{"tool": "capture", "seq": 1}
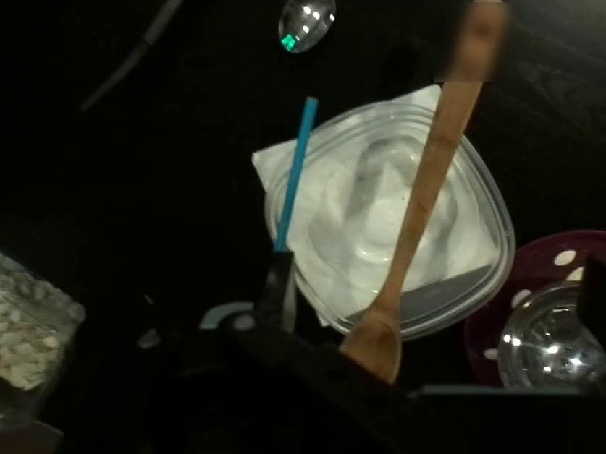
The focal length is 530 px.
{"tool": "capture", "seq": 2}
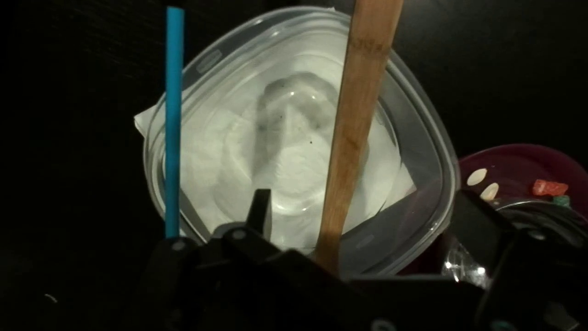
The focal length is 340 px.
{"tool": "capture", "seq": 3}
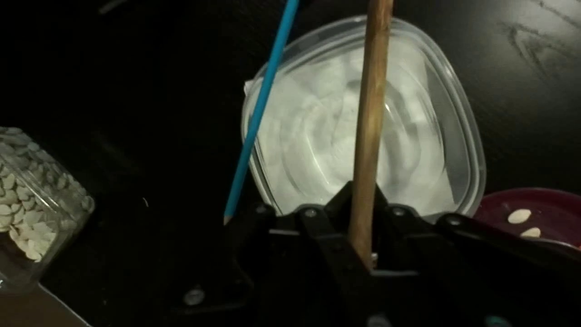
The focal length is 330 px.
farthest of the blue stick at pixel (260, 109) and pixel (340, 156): pixel (340, 156)
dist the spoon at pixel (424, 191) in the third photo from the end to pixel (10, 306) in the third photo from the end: 41.4 centimeters
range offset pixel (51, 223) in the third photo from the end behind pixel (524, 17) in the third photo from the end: 13.3 centimeters
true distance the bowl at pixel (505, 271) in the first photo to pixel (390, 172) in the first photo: 12.7 centimeters
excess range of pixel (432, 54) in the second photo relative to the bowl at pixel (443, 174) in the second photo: 5.6 centimeters
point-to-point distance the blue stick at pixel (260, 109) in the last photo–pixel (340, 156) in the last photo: 12.0 centimeters
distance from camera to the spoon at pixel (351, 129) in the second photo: 16.2 centimeters
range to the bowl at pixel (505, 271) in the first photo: 36.7 centimeters
